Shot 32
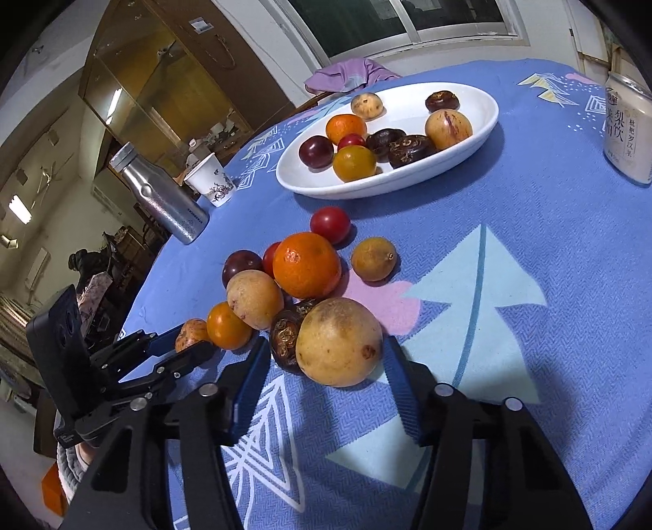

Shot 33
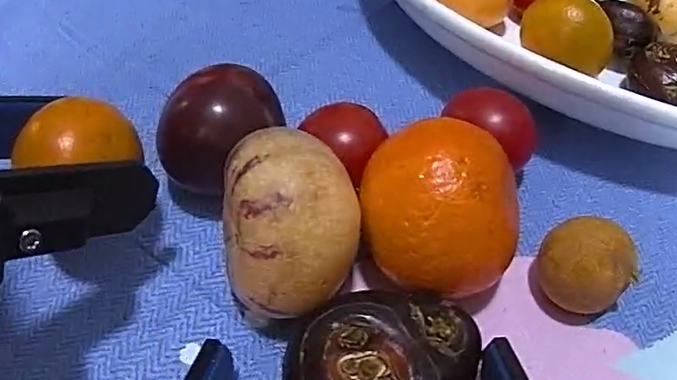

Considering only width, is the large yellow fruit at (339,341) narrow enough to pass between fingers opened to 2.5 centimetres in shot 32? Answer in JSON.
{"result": false}
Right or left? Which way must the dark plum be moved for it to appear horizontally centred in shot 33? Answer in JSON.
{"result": "right"}
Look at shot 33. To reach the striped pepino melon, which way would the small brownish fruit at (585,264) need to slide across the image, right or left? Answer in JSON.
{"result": "left"}
